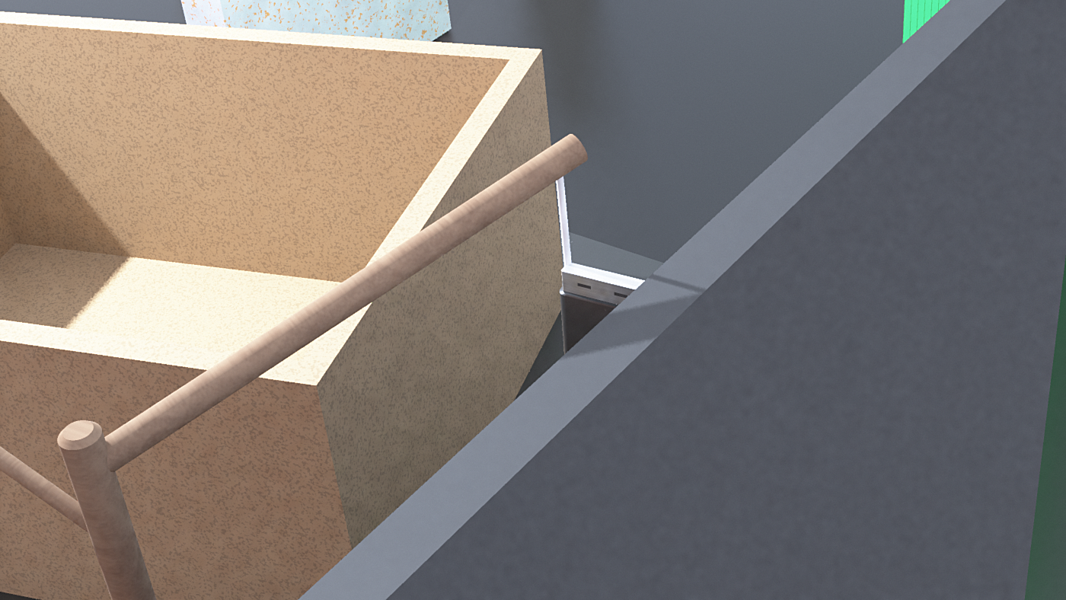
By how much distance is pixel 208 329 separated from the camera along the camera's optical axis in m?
0.999

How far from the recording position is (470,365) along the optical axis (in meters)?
0.844

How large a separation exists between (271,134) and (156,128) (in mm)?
79

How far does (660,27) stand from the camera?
281.8cm

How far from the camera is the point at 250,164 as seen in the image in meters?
0.993

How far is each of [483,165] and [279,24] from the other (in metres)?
1.779

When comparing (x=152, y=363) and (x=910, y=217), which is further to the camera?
(x=152, y=363)

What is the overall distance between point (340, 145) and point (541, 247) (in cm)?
13.6

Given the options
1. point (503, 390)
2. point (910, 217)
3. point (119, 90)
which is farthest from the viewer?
point (119, 90)

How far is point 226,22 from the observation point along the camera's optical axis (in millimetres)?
2438

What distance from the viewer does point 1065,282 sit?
2.120 metres

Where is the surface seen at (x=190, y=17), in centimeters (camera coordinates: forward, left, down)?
(248.1, 52.1, -43.0)

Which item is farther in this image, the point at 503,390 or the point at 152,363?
the point at 503,390

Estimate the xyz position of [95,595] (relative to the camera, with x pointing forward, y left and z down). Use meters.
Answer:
(0.807, 0.217, 0.146)

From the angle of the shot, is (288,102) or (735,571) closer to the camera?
(735,571)

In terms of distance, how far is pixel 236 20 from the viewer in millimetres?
2453

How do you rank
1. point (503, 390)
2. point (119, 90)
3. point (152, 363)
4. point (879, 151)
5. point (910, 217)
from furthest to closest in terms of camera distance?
point (119, 90), point (503, 390), point (152, 363), point (910, 217), point (879, 151)

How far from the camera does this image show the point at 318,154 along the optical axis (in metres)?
0.972

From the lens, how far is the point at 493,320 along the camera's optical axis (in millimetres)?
870

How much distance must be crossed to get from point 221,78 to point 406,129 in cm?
11.7

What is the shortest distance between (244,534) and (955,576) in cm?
37.4

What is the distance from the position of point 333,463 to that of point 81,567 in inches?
7.13

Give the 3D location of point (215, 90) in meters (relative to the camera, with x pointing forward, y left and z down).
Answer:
(0.969, 0.189, -0.124)
